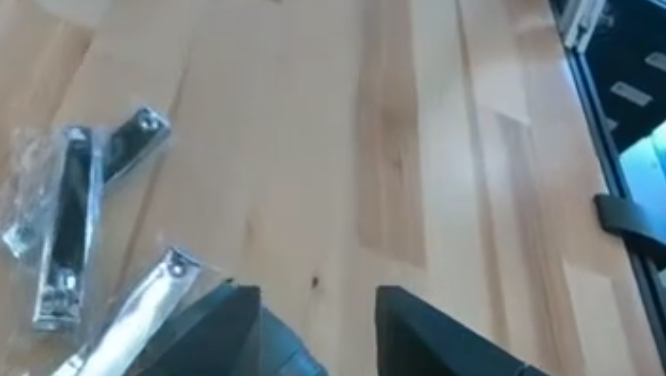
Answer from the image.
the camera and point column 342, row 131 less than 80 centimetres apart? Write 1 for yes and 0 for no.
1
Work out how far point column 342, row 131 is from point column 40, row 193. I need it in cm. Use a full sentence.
Measured in 3D, the distance from point column 342, row 131 to point column 40, row 193 is 16 centimetres.
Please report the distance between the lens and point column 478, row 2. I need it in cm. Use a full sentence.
From the lens, point column 478, row 2 is about 48 centimetres away.
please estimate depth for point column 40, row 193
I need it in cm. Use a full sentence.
The estimated depth of point column 40, row 193 from the camera is 22 centimetres.
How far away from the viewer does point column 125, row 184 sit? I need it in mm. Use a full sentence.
Measured from the camera, point column 125, row 184 is 239 millimetres away.
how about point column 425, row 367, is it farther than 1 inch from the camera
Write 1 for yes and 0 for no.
1
